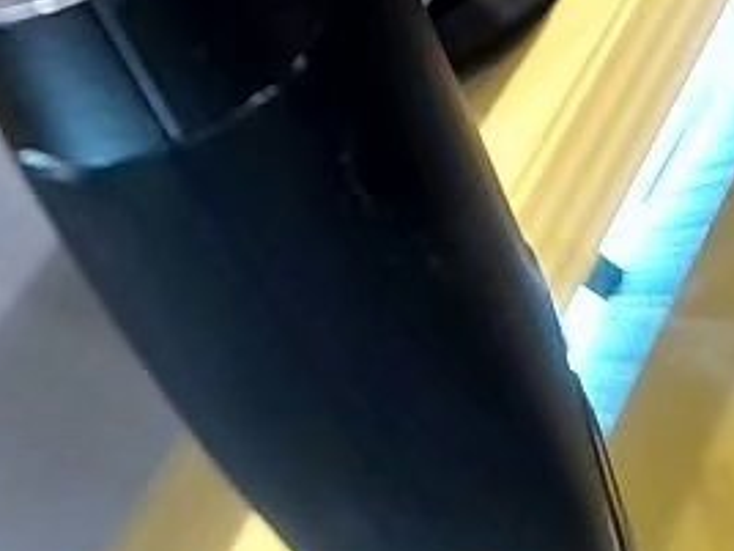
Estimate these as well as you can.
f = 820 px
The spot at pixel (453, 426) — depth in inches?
roughly 3 inches
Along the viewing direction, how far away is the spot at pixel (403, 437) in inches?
roughly 3 inches
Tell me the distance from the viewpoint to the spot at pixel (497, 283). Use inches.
roughly 3 inches
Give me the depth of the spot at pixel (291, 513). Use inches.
roughly 3 inches
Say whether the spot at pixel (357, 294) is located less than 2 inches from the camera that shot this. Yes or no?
no
